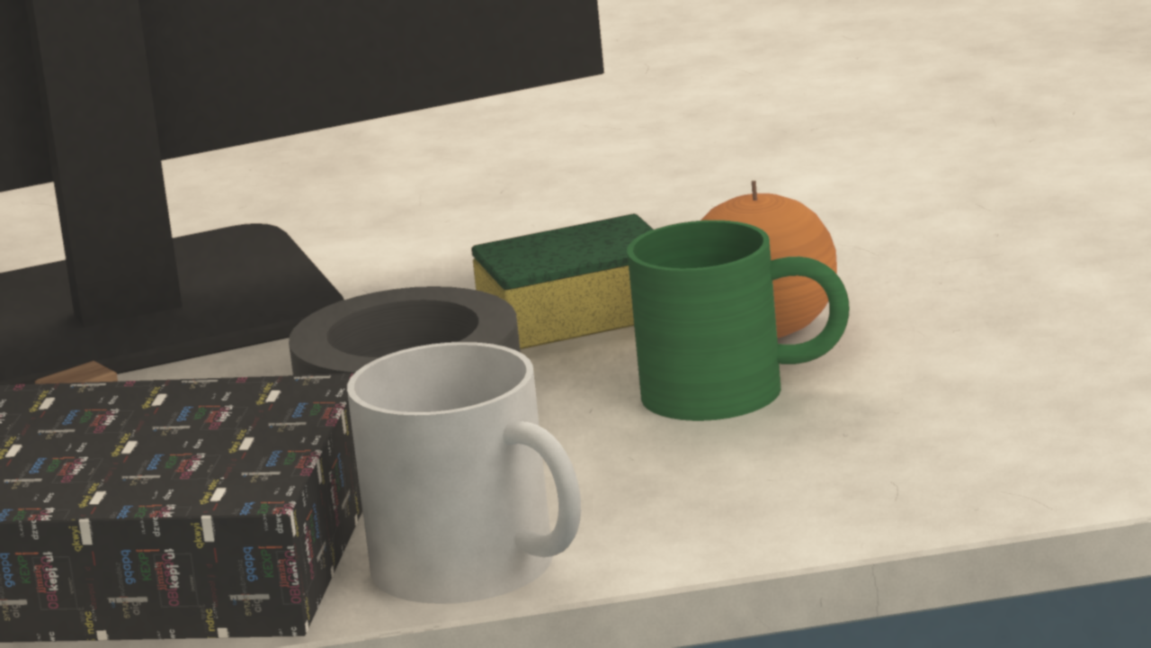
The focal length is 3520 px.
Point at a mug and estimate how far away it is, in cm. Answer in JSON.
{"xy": [718, 319], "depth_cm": 170.0}
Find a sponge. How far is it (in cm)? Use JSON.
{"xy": [563, 278], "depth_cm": 182.3}
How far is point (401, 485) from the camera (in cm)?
154.0
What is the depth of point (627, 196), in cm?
203.7
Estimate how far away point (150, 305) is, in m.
1.901
